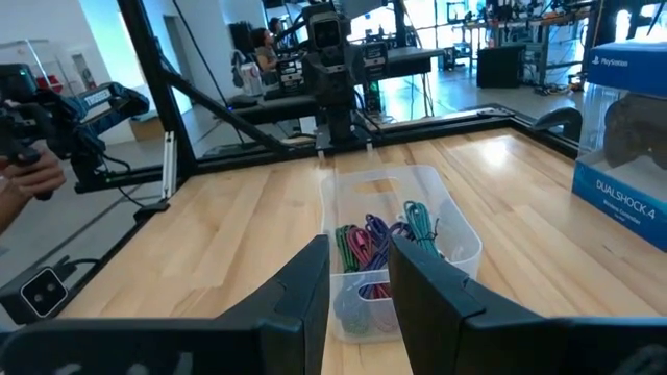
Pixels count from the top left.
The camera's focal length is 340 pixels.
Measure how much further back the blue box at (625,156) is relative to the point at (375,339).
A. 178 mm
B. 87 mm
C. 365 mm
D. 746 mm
B

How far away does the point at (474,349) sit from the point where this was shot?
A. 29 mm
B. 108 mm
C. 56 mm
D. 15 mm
C

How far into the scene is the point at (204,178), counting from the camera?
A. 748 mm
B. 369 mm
A

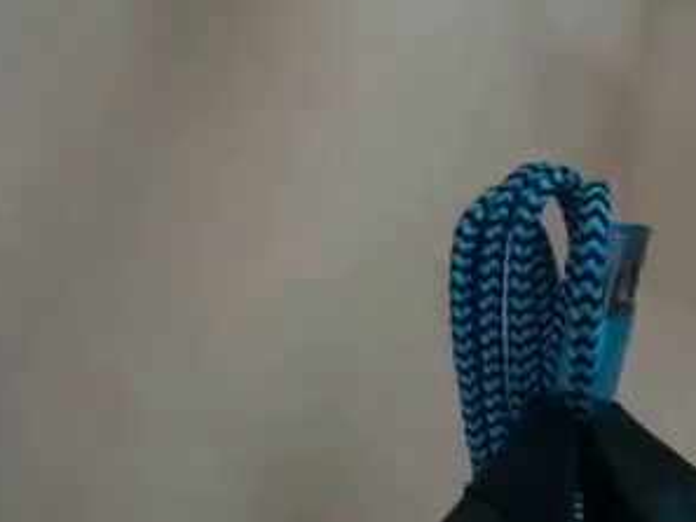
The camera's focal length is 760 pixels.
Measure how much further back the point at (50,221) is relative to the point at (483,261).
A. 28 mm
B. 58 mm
B

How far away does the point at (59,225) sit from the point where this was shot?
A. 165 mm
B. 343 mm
A

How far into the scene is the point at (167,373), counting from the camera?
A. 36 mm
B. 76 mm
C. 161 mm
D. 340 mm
C

